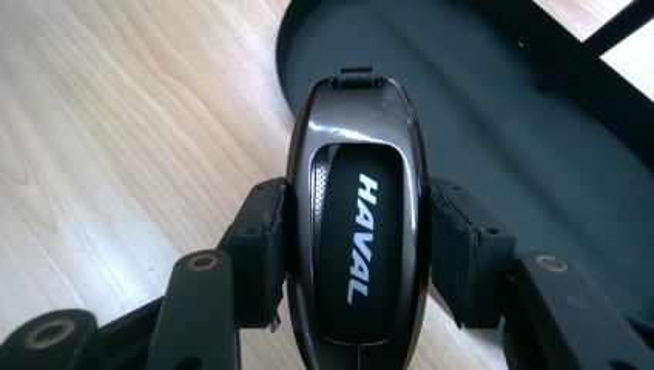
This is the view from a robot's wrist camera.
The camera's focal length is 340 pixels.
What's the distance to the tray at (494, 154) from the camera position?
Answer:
8.4 inches
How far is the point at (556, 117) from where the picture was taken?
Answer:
8.4 inches
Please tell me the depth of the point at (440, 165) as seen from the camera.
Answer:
8.4 inches
